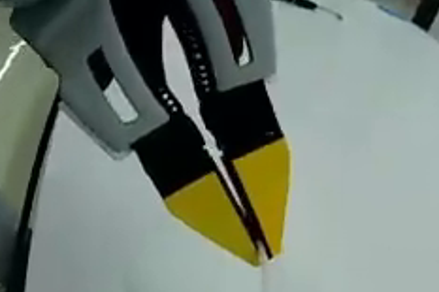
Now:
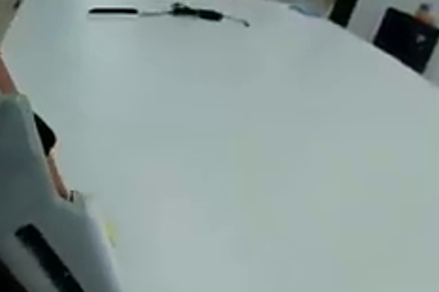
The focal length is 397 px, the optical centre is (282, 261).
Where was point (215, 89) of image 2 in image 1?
[313, 74]
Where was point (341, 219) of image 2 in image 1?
[429, 211]
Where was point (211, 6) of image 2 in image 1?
out of view
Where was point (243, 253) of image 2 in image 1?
[343, 226]
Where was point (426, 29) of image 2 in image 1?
out of view
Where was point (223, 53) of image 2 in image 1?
[318, 41]
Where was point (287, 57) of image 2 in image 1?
[377, 54]
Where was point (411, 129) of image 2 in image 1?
out of view
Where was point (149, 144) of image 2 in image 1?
hidden
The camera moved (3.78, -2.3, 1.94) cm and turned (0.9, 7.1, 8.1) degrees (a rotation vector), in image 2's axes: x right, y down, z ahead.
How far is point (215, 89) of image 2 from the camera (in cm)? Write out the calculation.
Match in image 1: (313, 74)
Lens distortion: too large to triangulate
Depth by eye ≈ 54.9 cm
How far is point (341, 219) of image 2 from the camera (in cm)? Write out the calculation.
Match in image 1: (429, 211)
Lens distortion: too large to triangulate
Depth by eye ≈ 40.4 cm
